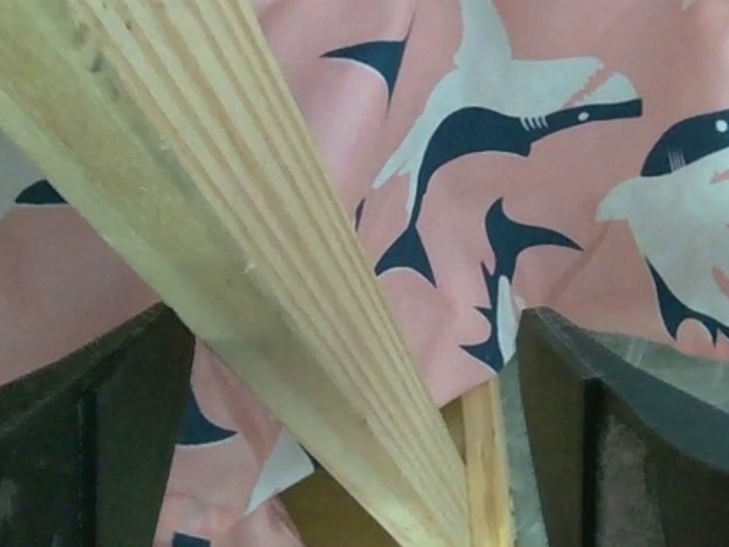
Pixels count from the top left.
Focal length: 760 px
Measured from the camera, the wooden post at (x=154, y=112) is 9 cm away.
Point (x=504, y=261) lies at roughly 35 cm from the camera.
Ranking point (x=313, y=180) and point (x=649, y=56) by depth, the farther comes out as point (x=649, y=56).
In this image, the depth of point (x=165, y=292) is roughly 11 cm.
